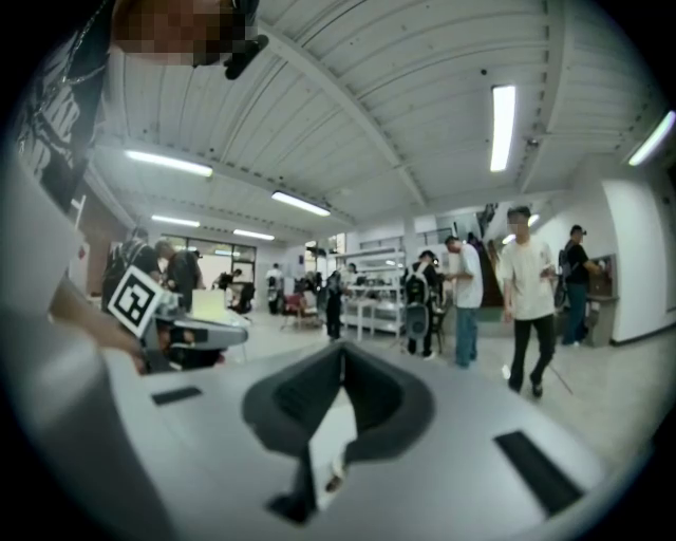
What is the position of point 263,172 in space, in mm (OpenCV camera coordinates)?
(-1331, -1561, 2283)

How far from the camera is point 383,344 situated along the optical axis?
2.641 metres

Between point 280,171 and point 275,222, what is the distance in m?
2.439

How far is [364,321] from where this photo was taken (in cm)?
370.8

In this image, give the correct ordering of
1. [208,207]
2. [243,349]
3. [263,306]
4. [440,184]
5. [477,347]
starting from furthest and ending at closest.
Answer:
[263,306] → [208,207] → [440,184] → [477,347] → [243,349]

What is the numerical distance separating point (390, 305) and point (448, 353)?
4.825 ft

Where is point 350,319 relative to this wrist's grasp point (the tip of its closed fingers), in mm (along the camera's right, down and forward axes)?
(207, 1355, 3845)

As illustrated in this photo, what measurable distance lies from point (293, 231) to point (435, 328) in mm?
4713

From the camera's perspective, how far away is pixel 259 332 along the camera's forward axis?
10.676ft

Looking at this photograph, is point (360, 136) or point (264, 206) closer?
point (360, 136)

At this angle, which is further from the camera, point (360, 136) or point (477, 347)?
point (477, 347)

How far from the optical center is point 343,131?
1.595m

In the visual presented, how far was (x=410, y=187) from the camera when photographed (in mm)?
2472

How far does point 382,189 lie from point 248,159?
244.1 cm

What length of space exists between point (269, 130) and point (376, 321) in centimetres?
406.1

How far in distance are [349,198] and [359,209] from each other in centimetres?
64.8

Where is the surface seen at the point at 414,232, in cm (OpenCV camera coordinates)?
(165.2, -74.0, 339.9)

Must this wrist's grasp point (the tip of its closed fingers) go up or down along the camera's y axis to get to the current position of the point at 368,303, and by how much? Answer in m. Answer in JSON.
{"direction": "down", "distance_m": 0.729}

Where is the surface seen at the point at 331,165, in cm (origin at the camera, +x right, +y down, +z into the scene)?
(-17.8, -157.4, 224.4)

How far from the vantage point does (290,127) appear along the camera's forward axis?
4.878 ft

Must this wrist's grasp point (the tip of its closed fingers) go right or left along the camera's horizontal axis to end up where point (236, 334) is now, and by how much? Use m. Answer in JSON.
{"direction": "left", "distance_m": 0.146}

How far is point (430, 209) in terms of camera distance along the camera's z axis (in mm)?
3188

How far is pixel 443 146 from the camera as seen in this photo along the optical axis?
1643mm

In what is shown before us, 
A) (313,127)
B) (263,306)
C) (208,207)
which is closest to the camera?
(313,127)

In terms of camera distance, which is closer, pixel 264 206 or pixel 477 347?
pixel 477 347

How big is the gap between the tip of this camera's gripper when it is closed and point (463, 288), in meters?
2.183

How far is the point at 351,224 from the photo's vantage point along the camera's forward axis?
14.351 ft
